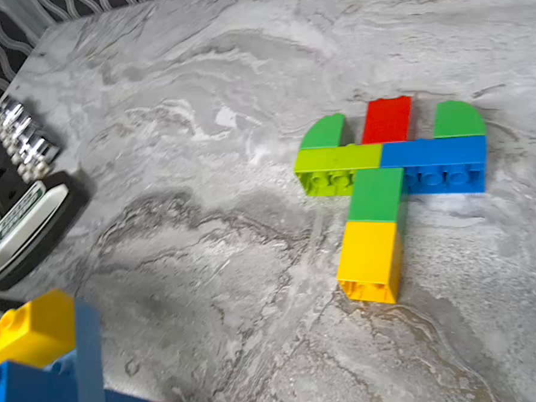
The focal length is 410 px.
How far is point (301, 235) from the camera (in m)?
0.311
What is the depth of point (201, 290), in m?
0.322
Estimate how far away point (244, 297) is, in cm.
30.4
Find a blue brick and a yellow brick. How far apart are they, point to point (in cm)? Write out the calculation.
Blue brick: at (445, 165), depth ≈ 25.4 cm
Yellow brick: at (32, 335), depth ≈ 19.7 cm
Difference across the image ≈ 24.0 cm
Depth difference = 25.4 − 19.7 = 5.7 cm
Total distance = √(difference across the image² + depth difference²) = √(24.0² + 5.7²) = 24.7 cm
